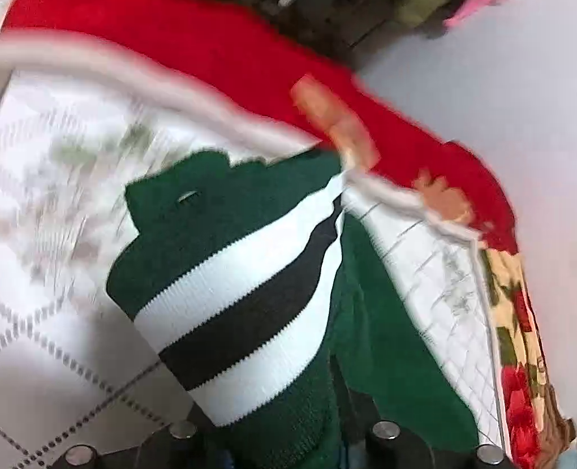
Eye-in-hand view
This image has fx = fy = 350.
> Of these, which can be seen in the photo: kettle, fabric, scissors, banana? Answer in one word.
Fabric
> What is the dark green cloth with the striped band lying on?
A white quilted cover
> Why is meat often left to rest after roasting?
Resting helps the meat hold on to its juices when it is sliced.
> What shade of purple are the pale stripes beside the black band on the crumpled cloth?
They're white, not purple.
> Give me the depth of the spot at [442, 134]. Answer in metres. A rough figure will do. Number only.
1.24
